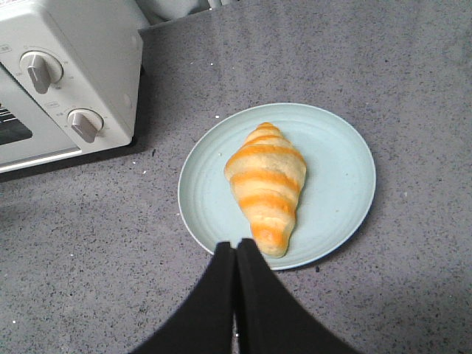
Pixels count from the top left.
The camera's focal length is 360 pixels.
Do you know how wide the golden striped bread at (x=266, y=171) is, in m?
0.072 m
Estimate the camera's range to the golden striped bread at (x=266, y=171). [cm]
34.7 cm
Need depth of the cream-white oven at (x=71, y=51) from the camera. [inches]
13.7 in
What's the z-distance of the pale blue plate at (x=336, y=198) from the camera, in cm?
36.2 cm
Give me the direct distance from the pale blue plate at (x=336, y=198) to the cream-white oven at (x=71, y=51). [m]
0.294 m
